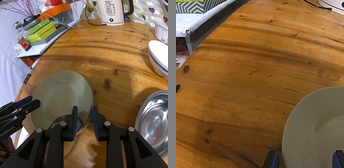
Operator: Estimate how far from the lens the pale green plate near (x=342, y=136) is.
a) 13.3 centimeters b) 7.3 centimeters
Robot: a
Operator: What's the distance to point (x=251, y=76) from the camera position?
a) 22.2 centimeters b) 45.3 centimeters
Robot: a
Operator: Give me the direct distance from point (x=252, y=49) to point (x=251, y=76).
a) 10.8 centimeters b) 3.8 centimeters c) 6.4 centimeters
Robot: c
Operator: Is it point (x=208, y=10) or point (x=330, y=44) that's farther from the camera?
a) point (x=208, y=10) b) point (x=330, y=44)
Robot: a
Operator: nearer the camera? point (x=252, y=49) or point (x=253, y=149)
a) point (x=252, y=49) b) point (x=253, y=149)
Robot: b
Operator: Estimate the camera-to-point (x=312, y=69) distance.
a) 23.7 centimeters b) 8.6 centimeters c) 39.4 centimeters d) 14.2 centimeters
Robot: a
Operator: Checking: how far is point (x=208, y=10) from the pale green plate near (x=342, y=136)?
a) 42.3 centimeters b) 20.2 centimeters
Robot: a
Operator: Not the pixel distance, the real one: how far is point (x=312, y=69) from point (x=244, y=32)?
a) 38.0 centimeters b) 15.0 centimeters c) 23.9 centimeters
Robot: b
